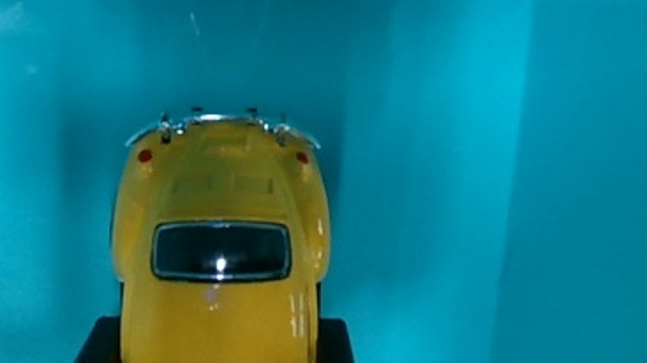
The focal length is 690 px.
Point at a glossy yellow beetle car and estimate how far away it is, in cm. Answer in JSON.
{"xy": [219, 219], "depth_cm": 12.8}
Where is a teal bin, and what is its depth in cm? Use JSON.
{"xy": [545, 55], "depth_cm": 19.2}
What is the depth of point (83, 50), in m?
0.16
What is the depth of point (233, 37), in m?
0.17
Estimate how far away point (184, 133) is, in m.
0.15
